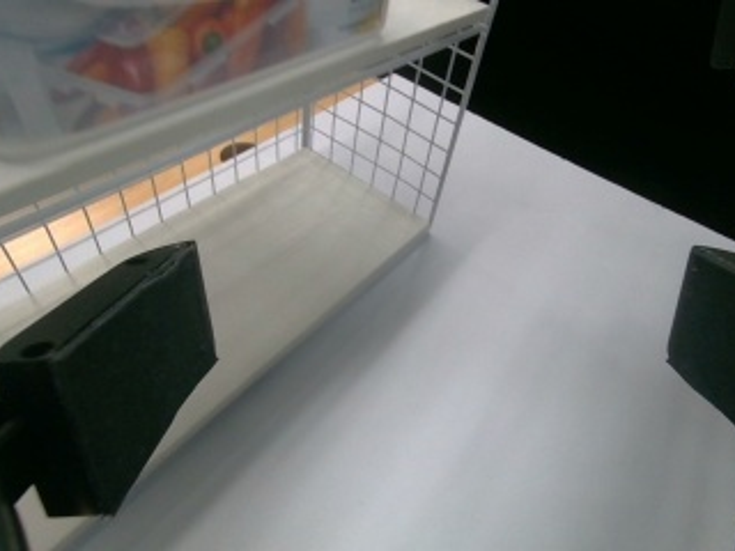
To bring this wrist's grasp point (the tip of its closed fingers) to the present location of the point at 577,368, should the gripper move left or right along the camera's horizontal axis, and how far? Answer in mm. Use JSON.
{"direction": "right", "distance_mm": 144}

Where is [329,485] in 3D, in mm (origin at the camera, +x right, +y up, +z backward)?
(-22, -124, -297)

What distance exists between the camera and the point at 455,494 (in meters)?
0.301

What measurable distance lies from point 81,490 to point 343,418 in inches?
10.64

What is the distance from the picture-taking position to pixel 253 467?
11.80 inches

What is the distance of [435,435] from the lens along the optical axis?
325mm

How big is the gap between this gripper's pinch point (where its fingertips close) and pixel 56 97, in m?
0.123

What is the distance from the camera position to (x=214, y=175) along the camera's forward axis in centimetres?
45.2

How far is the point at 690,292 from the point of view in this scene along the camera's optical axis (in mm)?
81

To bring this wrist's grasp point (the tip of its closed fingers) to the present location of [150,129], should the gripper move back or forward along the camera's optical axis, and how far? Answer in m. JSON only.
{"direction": "forward", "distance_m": 0.062}

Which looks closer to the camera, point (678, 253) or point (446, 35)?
point (446, 35)

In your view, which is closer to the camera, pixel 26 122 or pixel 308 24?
pixel 26 122

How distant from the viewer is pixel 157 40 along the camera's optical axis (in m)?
0.158

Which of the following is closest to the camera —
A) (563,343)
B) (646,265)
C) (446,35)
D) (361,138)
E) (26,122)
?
(26,122)

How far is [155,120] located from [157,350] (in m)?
0.123

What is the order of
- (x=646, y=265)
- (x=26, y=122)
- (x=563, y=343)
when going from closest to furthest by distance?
(x=26, y=122), (x=563, y=343), (x=646, y=265)

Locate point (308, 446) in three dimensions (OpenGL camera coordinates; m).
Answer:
(-0.036, -0.106, -0.312)

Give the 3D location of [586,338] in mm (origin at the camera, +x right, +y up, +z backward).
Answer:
(181, -52, -396)

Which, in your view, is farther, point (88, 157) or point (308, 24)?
point (308, 24)

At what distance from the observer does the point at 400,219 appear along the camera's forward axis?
443mm

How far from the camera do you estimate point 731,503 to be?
314 mm

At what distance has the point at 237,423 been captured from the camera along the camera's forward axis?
12.44 inches

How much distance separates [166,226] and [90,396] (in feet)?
1.186

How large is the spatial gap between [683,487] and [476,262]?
0.748 ft

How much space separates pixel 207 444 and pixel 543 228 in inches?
14.02

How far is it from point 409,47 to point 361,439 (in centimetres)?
23.4

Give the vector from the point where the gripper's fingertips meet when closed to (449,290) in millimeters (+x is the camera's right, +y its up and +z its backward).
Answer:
(50, -10, -303)
